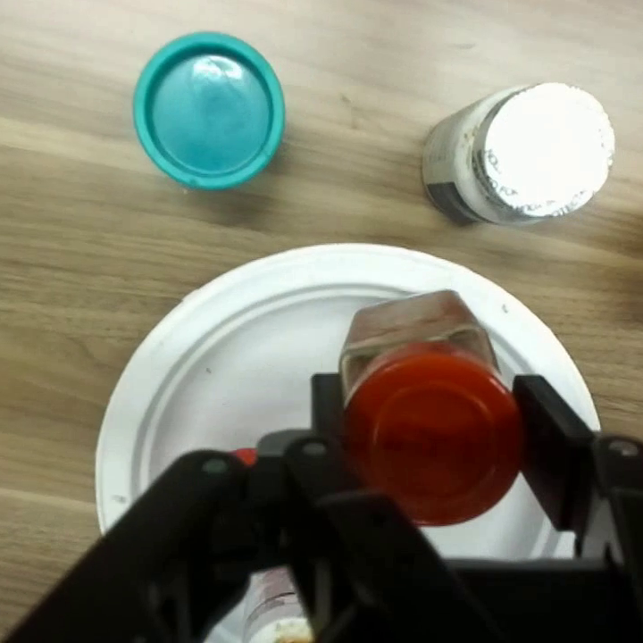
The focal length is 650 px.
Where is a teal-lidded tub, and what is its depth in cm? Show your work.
Location: (209, 109)
Edges: (133, 111), (285, 111)
Apparent span = 285 - 133 = 152 px
Real span ≈ 5.0 cm
Depth = focal length * real span / apparent span = 650 * 5.0 / 152 = 21.4 cm
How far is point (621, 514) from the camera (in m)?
0.098
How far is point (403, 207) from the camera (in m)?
0.282
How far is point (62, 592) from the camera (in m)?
0.088
